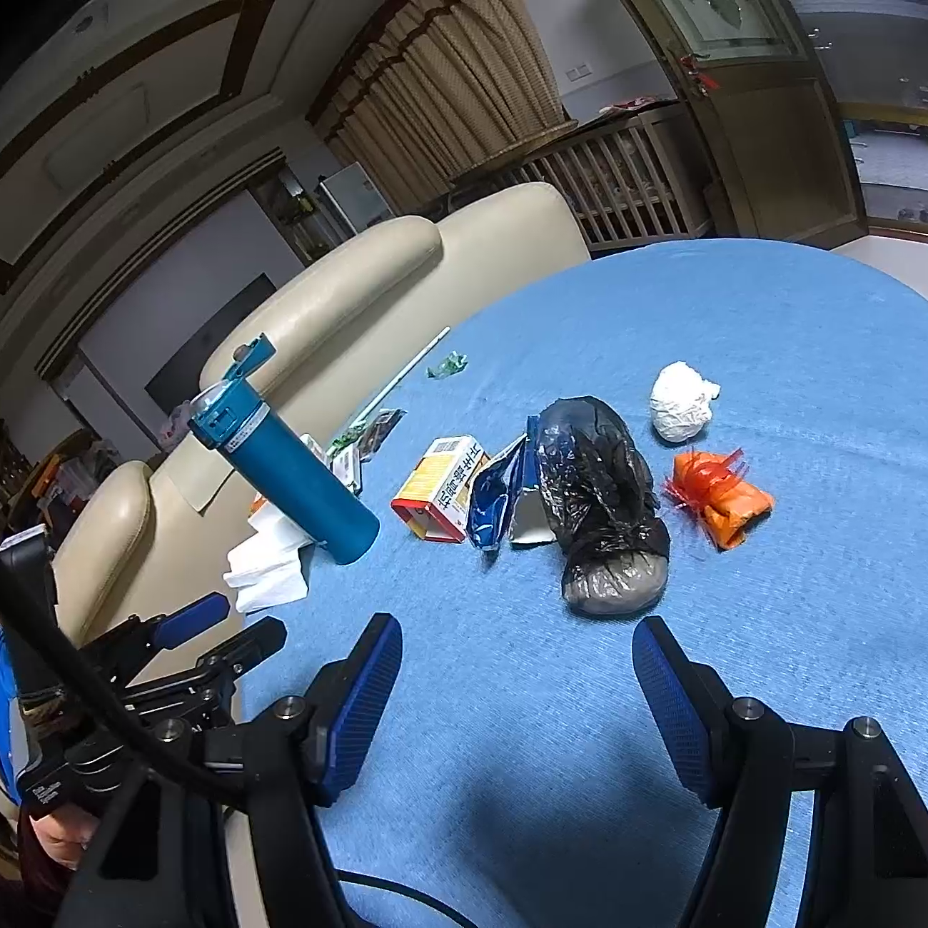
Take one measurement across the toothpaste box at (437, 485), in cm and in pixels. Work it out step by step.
Actual size ≈ 9.5 cm
Opposite edges: (422, 538), (452, 437)
Size in the image = √((452 - 422)² + (538 - 437)²) = 105 px
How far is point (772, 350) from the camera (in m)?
0.327
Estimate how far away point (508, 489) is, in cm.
30.7
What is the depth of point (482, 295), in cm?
86.3
